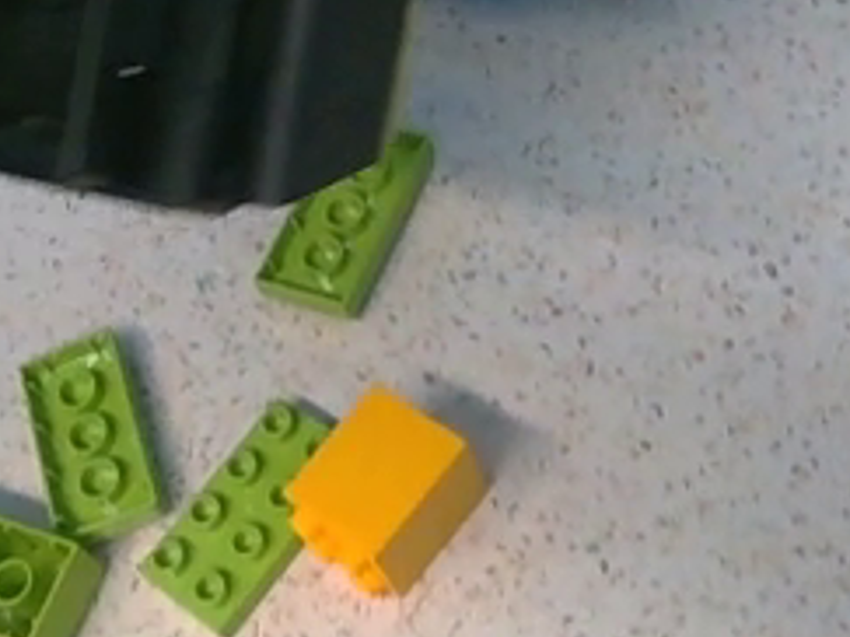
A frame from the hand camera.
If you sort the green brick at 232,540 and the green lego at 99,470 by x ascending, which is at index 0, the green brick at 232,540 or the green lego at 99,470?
The green lego
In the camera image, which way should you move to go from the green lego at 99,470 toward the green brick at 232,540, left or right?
Right
